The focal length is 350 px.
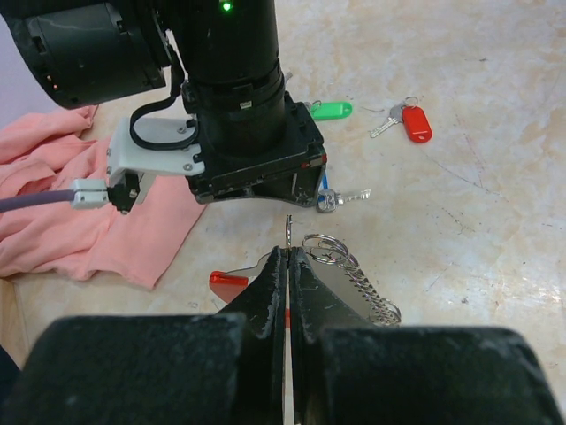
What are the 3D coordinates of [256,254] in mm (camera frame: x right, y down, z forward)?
(-29, 39, 328)

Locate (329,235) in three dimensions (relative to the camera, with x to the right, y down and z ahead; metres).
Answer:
(0.038, 0.021, 0.315)

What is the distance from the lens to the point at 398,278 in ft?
0.91

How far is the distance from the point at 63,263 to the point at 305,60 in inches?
14.77

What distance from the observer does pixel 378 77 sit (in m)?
0.40

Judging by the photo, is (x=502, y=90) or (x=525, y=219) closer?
(x=525, y=219)

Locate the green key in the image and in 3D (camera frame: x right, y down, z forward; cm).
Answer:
(329, 111), at (4.7, -11.4, 38.5)

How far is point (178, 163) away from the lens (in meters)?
0.23

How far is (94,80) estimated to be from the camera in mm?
161

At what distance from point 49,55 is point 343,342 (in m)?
0.18

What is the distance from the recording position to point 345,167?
34.7 centimetres

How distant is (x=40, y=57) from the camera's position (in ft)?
0.49

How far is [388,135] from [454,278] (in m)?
0.16

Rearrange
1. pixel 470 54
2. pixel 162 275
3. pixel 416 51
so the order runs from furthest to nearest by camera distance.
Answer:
pixel 416 51 → pixel 470 54 → pixel 162 275

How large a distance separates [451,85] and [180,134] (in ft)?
0.93

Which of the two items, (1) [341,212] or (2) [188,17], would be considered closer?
(2) [188,17]

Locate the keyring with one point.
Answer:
(228, 278)

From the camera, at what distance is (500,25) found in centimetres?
37.9

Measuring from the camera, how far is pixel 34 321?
0.37 meters
